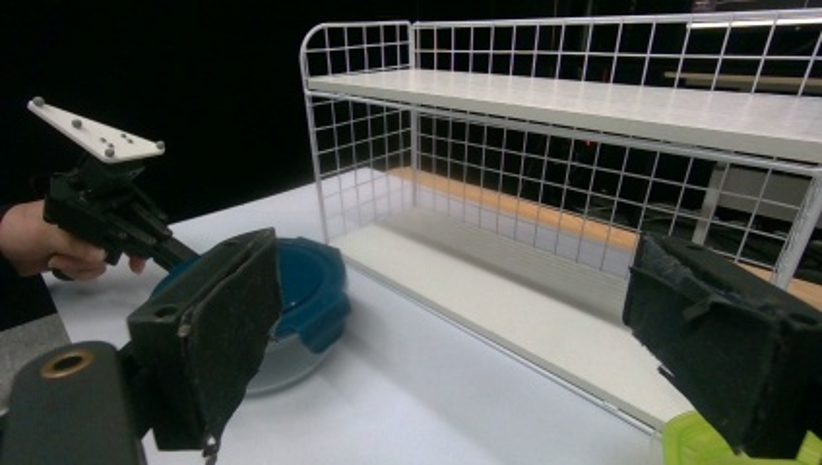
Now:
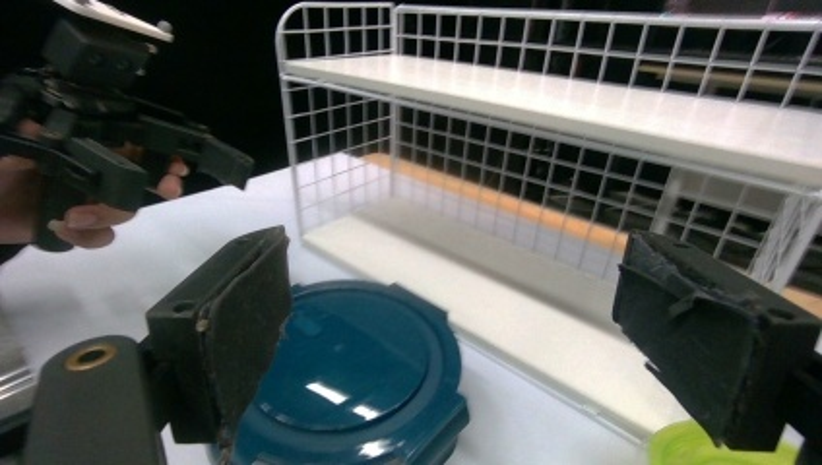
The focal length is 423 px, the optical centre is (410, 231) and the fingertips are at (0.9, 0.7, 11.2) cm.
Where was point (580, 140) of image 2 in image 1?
[597, 134]
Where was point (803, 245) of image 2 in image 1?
[806, 232]
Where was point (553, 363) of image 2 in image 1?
[573, 361]
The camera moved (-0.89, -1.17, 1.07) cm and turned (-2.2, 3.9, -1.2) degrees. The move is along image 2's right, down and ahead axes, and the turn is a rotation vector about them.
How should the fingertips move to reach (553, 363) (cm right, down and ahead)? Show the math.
Same point in image 1: (573, 361)
Lens distortion: small
With the camera's turn undone = (573, 361) rotated by (2.2, -3.9, 1.2) degrees = (537, 344)
Disparity in y = 344 - 363 = -19 px
Pixels from centre = 344 - 231 = 113 px
Depth = (focal length · move down - pixels from centre · move ahead) / disparity = (423 · (-1.17) - 113 · 1.07) / (-19) = (-494.91 - 120.91) / (-19) = -615.82 / (-19) = 32.4 cm
Right of the camera = (x - centre x) · depth / focal length = (553 - 410) · 32.4 / 423 = 11.0 cm
Down from the camera = (y - centre y) · depth / focal length = (363 - 231) · 32.4 / 423 = 10.1 cm
From the fingertips = (right, down, depth) - fingertips = (11.0, 10.1, 32.4) - (0.9, 0.7, 11.2) = (10.1, 9.4, 21.2) cm
Would closing now pinch that exact spot? no
